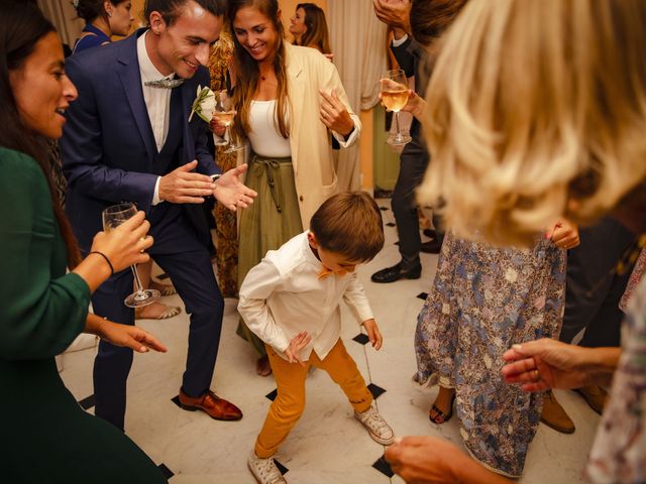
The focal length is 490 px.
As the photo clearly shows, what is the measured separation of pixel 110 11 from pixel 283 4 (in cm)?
231

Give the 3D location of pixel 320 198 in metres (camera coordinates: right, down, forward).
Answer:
(-0.01, -0.23, 2.53)

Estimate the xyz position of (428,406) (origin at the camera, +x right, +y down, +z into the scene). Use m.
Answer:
(0.52, 0.82, 2.44)

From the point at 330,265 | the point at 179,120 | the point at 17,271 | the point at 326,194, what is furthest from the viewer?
the point at 326,194

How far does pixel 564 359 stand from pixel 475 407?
2.71 feet

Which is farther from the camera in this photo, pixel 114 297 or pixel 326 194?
pixel 326 194

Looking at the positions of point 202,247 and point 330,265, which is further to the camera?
point 202,247

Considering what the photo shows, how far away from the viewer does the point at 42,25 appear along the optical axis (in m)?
1.16

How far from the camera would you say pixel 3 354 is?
1029 millimetres

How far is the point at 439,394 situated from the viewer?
2342mm

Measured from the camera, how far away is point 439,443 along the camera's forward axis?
1.00 metres

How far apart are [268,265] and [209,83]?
3.33 feet

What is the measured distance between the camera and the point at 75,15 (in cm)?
512

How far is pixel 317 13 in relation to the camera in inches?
168

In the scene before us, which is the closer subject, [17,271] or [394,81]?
[17,271]

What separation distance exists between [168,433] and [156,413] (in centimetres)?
16

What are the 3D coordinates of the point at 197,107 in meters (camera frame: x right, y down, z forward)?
(-0.55, -0.59, 2.14)

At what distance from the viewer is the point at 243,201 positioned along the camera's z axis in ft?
6.46

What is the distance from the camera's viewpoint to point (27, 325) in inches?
39.3

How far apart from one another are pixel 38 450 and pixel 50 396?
4.6 inches

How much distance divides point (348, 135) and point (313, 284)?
2.90ft

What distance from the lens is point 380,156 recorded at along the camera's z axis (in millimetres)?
5480

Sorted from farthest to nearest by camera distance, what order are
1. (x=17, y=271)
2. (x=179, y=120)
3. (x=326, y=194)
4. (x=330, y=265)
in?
(x=326, y=194), (x=179, y=120), (x=330, y=265), (x=17, y=271)
